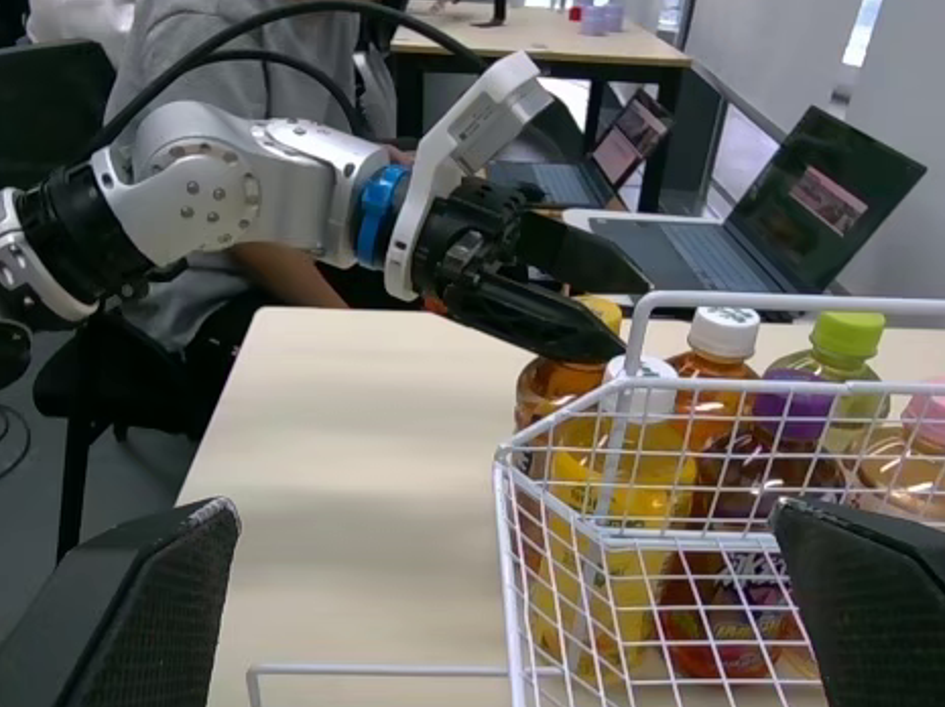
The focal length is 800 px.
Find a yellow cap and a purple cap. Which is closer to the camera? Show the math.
Yellow cap: pixel (850, 334), depth ≈ 36.5 cm
Purple cap: pixel (779, 415), depth ≈ 32.2 cm
Depths: 32.2 < 36.5
Answer: purple cap
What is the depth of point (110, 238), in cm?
36.3
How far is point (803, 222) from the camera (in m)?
1.07
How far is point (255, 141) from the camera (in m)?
0.36
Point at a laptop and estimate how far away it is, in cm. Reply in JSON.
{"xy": [834, 181], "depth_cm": 105.6}
